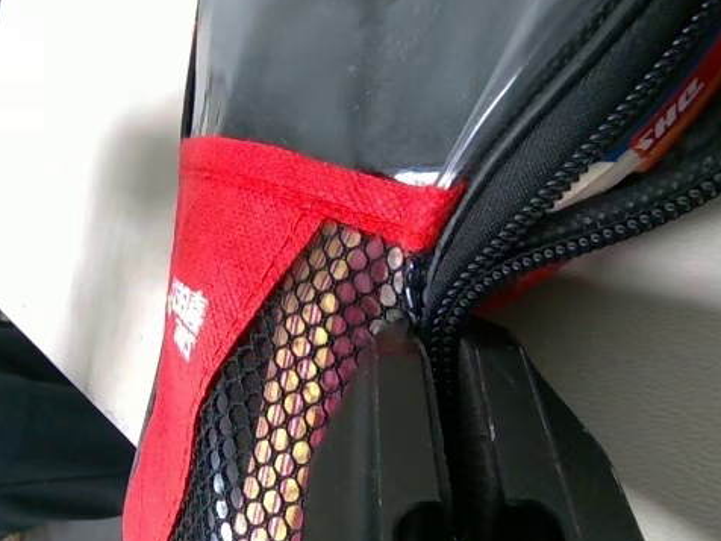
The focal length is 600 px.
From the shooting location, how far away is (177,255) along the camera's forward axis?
0.454 ft

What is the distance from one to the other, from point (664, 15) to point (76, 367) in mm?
306

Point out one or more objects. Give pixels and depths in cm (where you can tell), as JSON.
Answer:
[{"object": "mesh pocket", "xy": [296, 420]}, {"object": "zip", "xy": [612, 194], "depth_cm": 8.0}]

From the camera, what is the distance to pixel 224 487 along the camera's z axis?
114 millimetres

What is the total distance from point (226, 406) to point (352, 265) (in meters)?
0.042

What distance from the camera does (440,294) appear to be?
0.084 m

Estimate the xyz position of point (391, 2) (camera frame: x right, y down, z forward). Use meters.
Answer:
(0.005, -0.045, 0.101)

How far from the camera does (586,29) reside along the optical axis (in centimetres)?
7.2

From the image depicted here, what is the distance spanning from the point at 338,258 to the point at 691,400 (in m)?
0.060

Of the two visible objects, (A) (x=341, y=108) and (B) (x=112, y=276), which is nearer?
(A) (x=341, y=108)

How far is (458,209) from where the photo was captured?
0.269ft

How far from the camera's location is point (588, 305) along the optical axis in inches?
4.08

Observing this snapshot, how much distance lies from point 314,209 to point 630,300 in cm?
5.5

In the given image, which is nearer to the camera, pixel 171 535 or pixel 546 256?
pixel 546 256

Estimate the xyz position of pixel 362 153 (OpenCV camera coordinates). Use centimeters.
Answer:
(0.0, -1.9, 9.8)

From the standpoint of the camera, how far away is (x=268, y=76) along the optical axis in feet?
0.395

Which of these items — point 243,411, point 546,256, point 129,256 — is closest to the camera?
point 546,256

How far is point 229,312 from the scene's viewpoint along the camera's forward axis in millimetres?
117
